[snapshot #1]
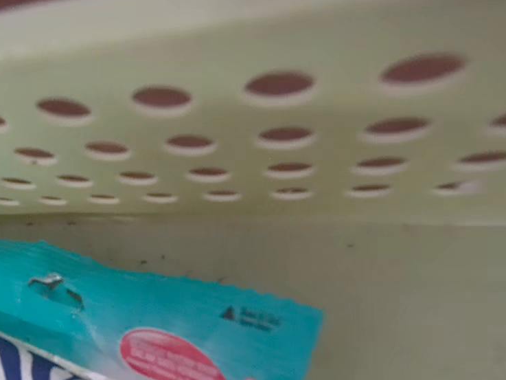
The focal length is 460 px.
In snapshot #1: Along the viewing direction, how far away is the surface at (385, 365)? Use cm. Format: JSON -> {"value_cm": 12.1}
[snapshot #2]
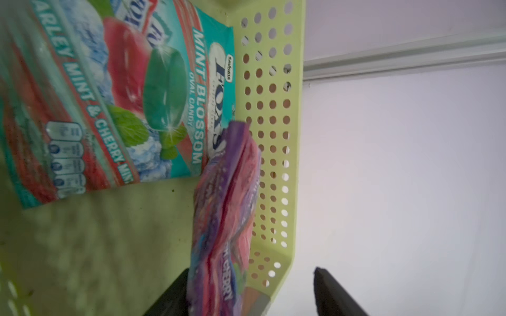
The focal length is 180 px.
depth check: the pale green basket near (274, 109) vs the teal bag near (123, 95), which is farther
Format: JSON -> {"value": "pale green basket"}
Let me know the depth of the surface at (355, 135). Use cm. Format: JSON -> {"value_cm": 32.6}
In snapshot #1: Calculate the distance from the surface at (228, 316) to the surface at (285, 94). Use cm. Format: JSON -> {"value_cm": 5.2}
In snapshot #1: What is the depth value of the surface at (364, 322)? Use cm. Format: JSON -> {"value_cm": 12.3}
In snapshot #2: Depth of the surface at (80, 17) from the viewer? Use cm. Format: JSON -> {"value_cm": 7.6}
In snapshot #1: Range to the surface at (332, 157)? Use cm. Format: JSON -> {"value_cm": 9.0}
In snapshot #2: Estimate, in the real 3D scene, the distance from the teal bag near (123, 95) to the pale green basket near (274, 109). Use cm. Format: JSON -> {"value_cm": 12.5}
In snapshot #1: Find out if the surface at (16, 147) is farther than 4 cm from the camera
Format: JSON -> {"value": true}
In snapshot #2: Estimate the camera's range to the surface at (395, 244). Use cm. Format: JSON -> {"value_cm": 29.2}
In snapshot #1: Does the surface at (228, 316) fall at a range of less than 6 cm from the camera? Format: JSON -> {"value": false}
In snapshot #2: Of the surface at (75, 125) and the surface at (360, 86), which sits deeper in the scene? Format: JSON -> {"value": "surface at (360, 86)"}
